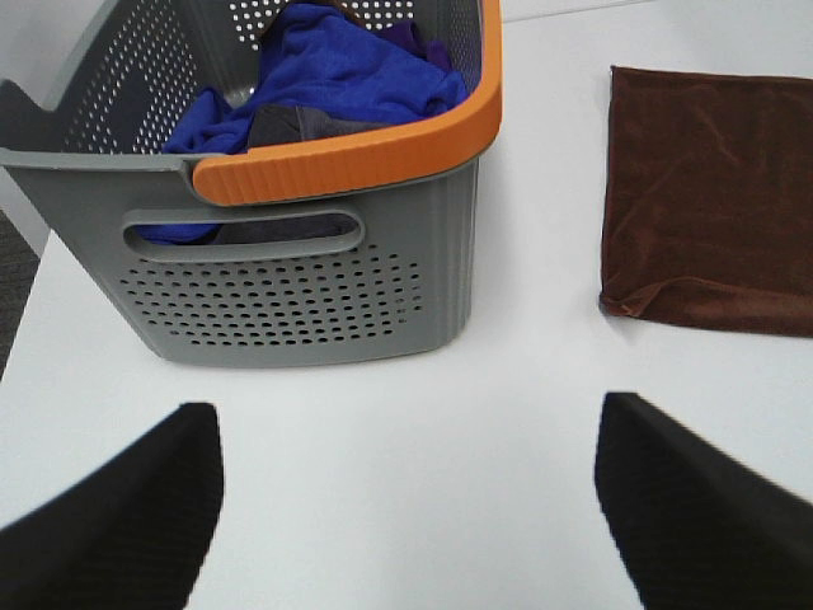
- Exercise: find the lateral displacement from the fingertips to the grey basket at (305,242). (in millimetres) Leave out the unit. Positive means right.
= -48
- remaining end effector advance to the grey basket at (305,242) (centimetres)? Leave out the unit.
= 20.9
